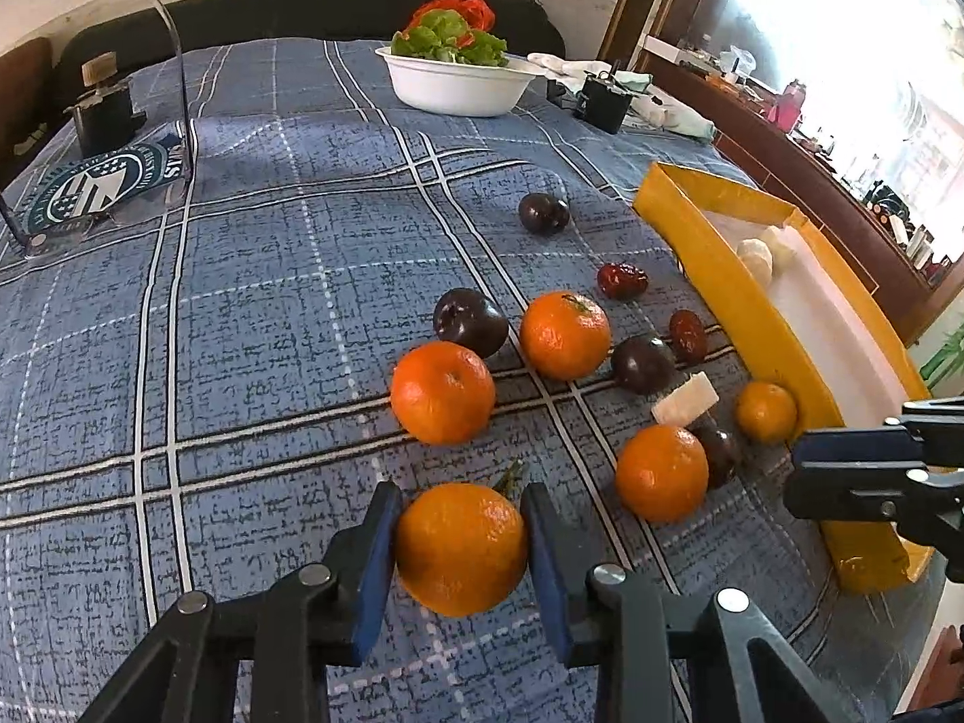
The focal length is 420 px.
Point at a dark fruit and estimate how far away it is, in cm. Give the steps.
Position in the image: (465, 319)
Opposite edges: (436, 305), (506, 336)
Size in the image = √((506 - 436)² + (336 - 305)²) = 77 px
True size ≈ 2.9 cm
Distance = focal length · true size / size in the image = 420 · 2.9 / 77 = 15.8 cm
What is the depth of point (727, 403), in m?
0.19
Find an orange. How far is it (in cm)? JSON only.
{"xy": [461, 537], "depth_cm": 9.7}
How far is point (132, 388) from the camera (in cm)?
12.6
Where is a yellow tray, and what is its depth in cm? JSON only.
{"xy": [673, 190], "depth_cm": 23.3}
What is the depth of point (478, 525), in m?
0.10
